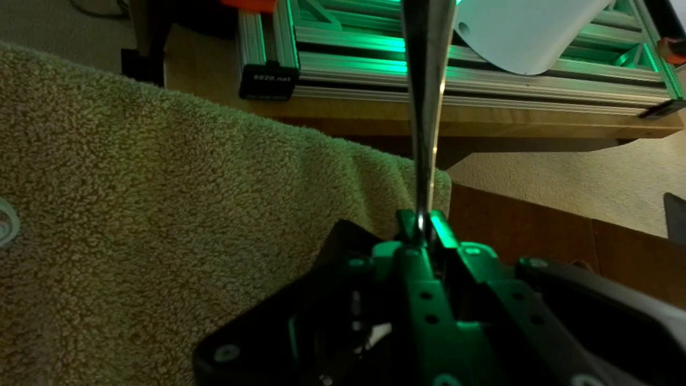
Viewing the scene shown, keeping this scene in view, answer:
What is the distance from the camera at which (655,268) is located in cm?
33.8

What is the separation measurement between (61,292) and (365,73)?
22.5 centimetres

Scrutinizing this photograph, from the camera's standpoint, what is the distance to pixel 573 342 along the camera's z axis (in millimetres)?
79

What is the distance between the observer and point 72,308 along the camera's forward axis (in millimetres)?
166

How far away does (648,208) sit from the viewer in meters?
1.571

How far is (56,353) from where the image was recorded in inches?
6.35

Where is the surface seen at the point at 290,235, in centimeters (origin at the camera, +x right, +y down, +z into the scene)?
(-3.1, 2.3, 22.0)

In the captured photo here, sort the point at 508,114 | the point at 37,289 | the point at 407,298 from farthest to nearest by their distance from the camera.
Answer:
1. the point at 508,114
2. the point at 37,289
3. the point at 407,298

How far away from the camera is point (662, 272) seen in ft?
1.119

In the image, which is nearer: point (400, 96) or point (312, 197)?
point (312, 197)

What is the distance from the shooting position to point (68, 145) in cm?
18.9

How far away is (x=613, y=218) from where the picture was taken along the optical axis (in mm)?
1484

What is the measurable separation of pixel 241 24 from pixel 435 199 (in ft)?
0.581

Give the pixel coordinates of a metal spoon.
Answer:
(427,96)

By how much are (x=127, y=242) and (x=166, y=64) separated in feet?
0.481

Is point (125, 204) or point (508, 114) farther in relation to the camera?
point (508, 114)

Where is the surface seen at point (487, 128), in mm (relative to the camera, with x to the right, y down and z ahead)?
(139, -65, 386)

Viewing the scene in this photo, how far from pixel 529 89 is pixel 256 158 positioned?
26.2 cm
